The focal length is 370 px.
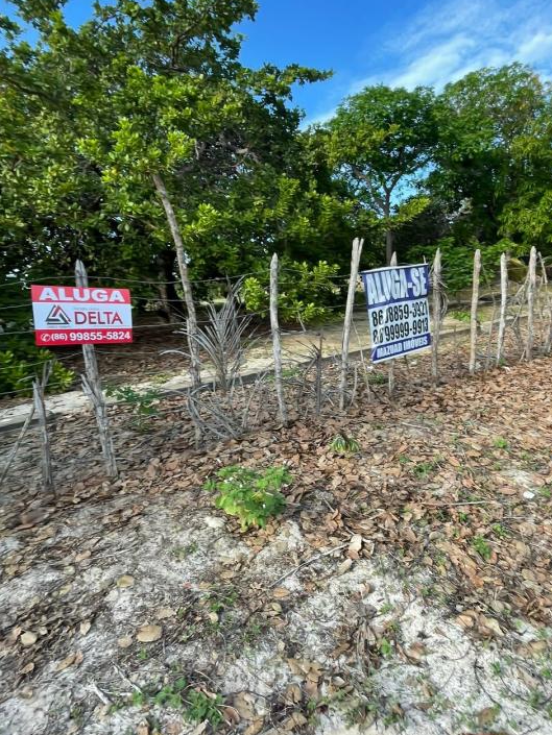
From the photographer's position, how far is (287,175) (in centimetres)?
1021

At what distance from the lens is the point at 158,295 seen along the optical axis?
34.8 feet

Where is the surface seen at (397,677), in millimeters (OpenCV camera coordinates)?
(563, 1429, 1641)

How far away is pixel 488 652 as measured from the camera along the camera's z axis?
1.69 metres

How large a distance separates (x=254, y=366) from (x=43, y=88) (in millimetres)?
5384

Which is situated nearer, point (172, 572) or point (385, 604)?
point (385, 604)

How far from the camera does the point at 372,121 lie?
567 inches

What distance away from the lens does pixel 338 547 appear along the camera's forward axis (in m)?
2.40

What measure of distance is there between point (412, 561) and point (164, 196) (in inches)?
162

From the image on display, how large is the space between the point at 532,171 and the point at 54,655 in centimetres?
2268

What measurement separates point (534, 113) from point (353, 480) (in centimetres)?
2395

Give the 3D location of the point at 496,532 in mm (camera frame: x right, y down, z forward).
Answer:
(1493, 1116, 2385)

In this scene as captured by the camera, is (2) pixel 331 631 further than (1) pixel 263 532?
No

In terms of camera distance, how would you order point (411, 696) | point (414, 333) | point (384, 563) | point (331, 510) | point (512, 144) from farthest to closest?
point (512, 144), point (414, 333), point (331, 510), point (384, 563), point (411, 696)

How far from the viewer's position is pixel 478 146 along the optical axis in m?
15.8

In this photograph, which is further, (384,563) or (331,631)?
(384,563)

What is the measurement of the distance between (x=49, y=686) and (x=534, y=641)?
233 centimetres

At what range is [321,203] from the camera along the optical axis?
9624 mm

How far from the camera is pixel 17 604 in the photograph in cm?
223

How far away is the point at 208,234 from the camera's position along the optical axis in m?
8.00

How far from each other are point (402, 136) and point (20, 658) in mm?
17704

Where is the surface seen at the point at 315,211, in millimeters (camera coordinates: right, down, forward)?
(1117, -4178, 10094)

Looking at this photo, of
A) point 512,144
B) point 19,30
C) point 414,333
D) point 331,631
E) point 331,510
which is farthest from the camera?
point 512,144
